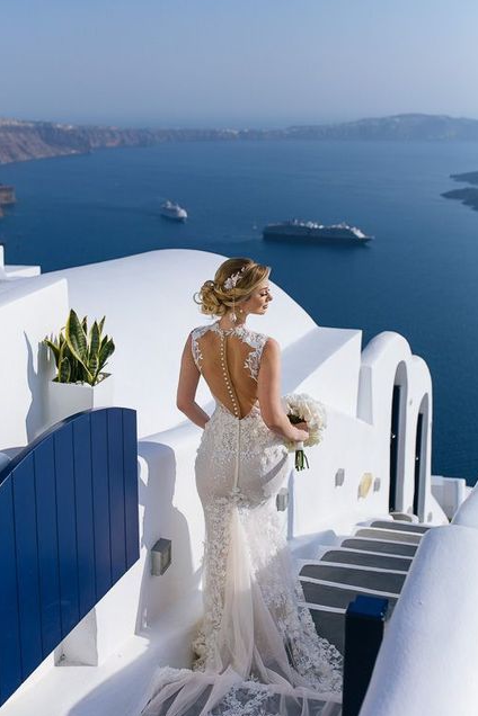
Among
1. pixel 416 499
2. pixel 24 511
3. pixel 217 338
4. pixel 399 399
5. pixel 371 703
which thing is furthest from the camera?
pixel 416 499

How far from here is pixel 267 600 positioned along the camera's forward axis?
4140 mm

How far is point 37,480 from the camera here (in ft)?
10.4

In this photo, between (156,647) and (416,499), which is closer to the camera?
(156,647)

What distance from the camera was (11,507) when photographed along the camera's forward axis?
3011mm

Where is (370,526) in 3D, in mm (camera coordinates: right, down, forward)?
(1308, 1677, 8806)

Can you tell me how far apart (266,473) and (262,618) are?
660 millimetres

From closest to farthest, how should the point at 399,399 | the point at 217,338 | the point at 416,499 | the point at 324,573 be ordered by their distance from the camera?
the point at 217,338, the point at 324,573, the point at 399,399, the point at 416,499

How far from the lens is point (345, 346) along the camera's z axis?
1010 centimetres

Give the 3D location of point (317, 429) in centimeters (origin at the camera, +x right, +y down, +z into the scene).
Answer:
(37, 34, 416)

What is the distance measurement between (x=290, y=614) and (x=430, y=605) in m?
2.35

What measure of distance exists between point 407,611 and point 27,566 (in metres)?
1.69

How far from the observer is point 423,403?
15.2 meters

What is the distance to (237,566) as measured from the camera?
4.13 m

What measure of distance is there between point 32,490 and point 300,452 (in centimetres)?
151

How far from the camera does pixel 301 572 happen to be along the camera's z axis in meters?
5.58

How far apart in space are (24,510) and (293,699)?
1.48 metres

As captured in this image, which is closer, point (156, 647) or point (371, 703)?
point (371, 703)

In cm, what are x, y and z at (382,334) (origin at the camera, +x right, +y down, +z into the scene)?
(212, -34, 1289)

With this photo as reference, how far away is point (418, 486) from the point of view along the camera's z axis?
16.2 m

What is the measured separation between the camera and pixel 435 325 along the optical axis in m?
65.3

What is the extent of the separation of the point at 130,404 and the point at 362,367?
543 centimetres
